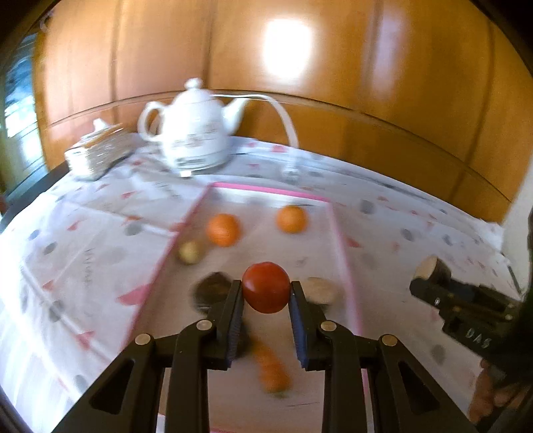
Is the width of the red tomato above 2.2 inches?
no
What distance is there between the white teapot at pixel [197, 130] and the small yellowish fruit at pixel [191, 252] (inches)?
about 9.6 inches
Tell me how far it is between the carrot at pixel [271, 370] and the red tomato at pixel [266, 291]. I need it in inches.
about 3.0 inches
